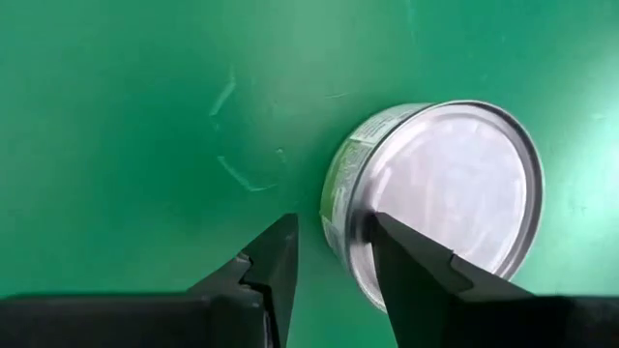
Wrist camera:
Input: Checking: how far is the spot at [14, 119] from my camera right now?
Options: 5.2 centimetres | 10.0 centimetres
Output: 10.0 centimetres
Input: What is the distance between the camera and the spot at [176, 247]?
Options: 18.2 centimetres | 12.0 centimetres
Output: 12.0 centimetres
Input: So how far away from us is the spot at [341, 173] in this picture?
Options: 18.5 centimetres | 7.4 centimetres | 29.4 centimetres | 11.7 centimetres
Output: 11.7 centimetres
